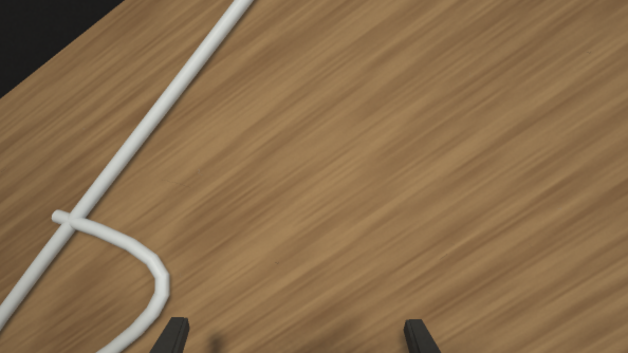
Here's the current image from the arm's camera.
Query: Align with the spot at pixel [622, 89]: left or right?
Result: right
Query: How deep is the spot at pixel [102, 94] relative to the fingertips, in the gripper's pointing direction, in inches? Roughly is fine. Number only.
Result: 4
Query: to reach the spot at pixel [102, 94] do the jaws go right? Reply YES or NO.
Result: NO
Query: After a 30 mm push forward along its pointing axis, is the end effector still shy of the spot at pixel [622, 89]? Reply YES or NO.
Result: YES
